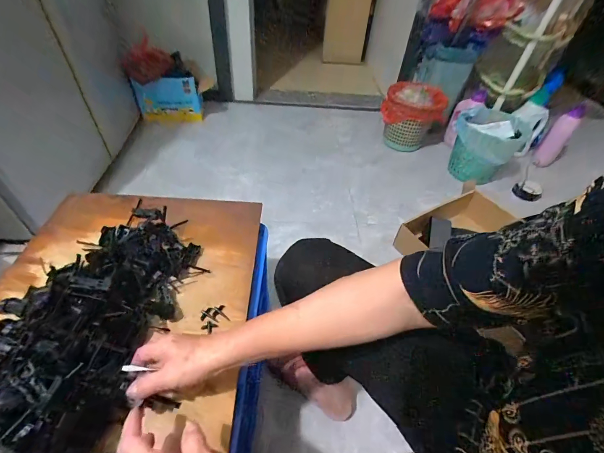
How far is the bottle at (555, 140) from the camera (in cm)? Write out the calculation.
Endpoints: (579, 105), (538, 167)
Real size ~ 33.0 cm
Size in the image = sqrt((579 - 538)**2 + (167 - 105)**2) = 74 px
Focal length ~ 310 px
Distance = focal length * real size / size in the image = 310 * 33.0 / 74 = 138.2 cm
